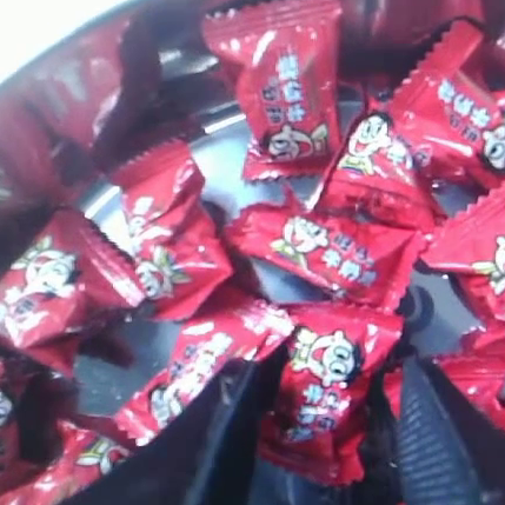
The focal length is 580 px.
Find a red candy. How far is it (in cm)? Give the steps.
Location: (314, 429)
Opposite edges: (308, 476), (348, 307)
Size in the image = √((348 − 308)² + (476 − 307)²) = 174 px
Physical size ≈ 3.7 cm
Depth = focal length × physical size ÷ size in the image = 580 × 3.7 ÷ 174 = 12.3 cm
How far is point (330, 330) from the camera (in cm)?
12.6
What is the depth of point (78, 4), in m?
0.115
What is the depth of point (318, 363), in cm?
12.4
